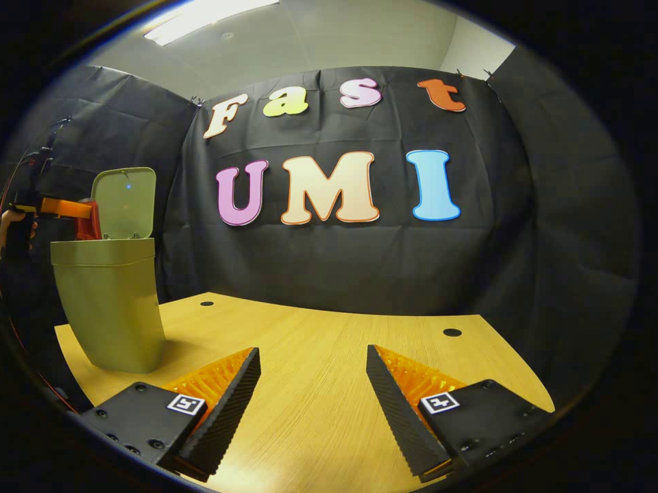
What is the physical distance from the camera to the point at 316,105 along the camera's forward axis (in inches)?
30.66

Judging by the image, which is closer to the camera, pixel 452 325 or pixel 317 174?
pixel 452 325

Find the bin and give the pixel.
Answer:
(110,308)

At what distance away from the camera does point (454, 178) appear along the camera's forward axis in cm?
63.7

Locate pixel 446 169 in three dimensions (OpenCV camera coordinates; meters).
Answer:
(0.397, -0.300, 0.644)

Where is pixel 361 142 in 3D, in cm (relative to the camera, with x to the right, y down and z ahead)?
(12.4, -42.4, 72.9)

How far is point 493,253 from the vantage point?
599 mm

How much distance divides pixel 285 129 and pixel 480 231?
2.773ft

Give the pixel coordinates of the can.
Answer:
[90, 220]

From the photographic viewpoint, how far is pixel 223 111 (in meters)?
0.934

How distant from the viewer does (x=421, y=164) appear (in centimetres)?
66.9

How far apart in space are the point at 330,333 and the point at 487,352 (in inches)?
15.87

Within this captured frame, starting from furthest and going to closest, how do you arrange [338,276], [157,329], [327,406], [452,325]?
[338,276] → [452,325] → [157,329] → [327,406]

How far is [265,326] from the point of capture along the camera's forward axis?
552 millimetres

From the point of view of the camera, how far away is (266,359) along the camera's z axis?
37.4cm

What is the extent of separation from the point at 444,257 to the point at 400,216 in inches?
7.97

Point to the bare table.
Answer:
[315,329]

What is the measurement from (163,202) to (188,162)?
282 millimetres

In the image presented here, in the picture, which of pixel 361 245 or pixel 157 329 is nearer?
pixel 157 329

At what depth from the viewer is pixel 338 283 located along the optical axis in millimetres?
747
